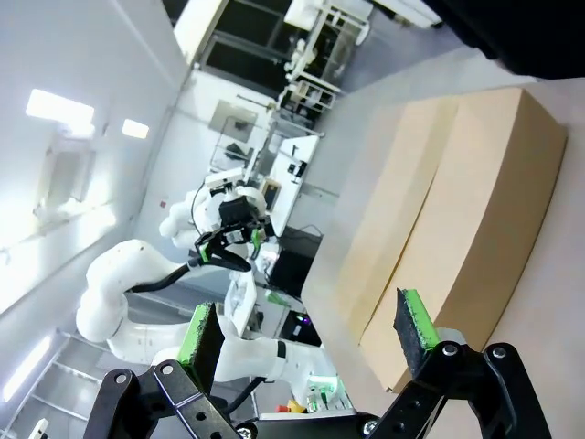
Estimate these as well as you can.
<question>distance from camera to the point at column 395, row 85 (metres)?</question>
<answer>Roughly 2.852 m.</answer>
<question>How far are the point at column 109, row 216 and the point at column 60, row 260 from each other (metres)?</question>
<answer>Roughly 1.242 m.</answer>
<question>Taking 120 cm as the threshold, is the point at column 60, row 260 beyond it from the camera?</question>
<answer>Yes.</answer>
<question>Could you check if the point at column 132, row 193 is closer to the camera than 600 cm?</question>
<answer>Yes.</answer>
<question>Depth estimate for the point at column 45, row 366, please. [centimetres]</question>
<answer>Roughly 254.7 cm.</answer>
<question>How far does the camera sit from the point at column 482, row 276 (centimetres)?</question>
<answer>Roughly 30.1 cm.</answer>
